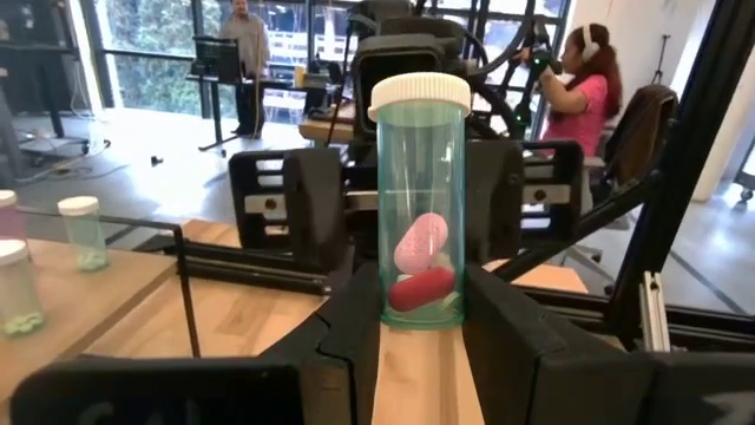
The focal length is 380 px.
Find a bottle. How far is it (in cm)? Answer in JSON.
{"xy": [418, 111], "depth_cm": 9.6}
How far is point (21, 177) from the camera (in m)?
2.831
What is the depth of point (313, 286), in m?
0.573
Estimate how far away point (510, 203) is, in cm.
17.9
